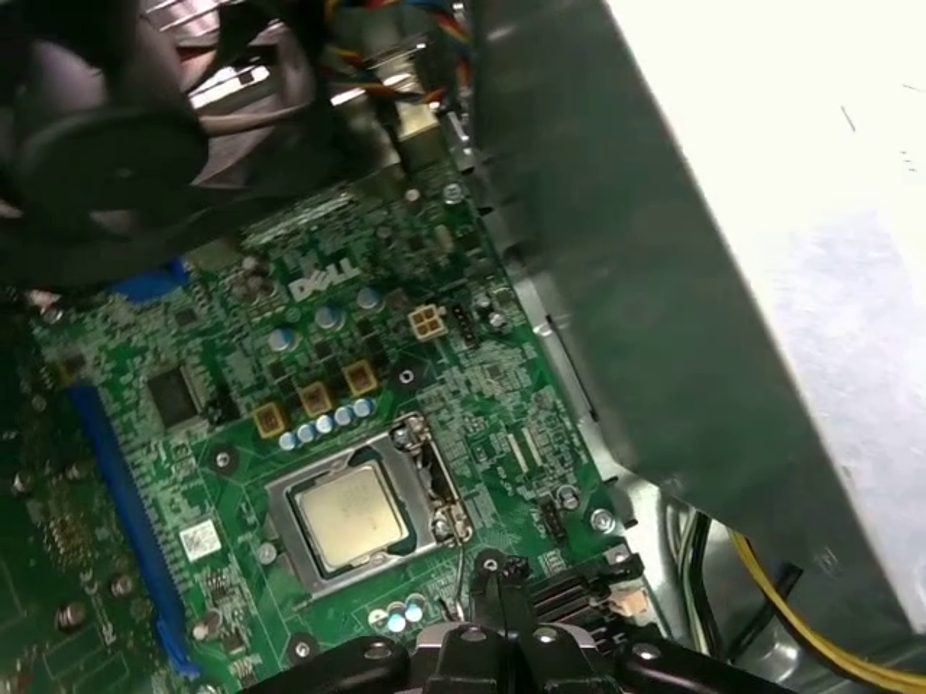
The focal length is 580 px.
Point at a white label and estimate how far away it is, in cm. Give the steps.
Location: (200, 541)
Endpoints: (184, 547), (216, 533)
Apparent size = sqrt((216 - 184)^2 + (547 - 533)^2) = 35 px
Physical size: about 1.3 cm
Distance from the camera = focal length * physical size / apparent size = 580 * 1.3 / 35 = 21.5 cm
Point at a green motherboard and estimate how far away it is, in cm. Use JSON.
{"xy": [339, 415], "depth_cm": 20.4}
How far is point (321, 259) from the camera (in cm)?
21.6
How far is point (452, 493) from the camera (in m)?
0.209
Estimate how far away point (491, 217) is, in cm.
22.3
